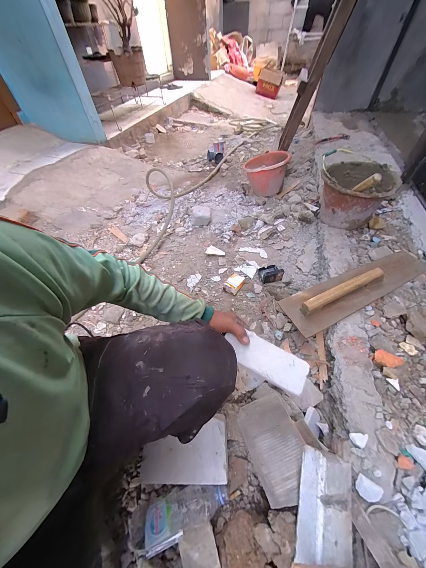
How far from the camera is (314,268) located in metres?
0.943

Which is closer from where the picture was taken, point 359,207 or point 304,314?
point 304,314

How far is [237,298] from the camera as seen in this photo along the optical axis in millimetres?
875

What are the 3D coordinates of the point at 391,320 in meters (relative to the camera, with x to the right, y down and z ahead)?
(0.565, 0.114, 0.653)

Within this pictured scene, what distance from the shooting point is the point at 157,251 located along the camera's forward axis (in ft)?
3.566

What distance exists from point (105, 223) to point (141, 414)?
134.2cm

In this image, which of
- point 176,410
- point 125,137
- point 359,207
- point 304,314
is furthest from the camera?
point 125,137

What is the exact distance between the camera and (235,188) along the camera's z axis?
1.555m

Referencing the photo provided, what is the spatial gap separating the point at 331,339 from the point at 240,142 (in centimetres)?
219.6

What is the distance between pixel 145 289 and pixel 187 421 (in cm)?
24.9

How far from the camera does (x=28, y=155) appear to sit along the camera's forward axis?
157.6 cm

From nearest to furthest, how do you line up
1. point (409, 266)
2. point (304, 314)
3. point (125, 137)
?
point (304, 314)
point (409, 266)
point (125, 137)

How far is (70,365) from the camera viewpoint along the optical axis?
0.829 feet

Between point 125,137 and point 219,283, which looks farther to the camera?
point 125,137

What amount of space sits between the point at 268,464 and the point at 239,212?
1.215 metres

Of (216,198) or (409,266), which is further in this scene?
(216,198)

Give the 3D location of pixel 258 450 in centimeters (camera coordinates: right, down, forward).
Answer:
(10.9, 39.8, 49.4)

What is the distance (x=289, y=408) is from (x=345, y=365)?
20.5cm

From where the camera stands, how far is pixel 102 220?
1.368 m

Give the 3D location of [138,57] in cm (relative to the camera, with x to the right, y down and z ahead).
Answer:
(-70.1, -212.7, 193.5)

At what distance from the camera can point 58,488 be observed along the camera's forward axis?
251 mm

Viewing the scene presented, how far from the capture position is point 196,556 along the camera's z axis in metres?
0.414

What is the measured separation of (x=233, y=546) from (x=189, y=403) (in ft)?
1.330
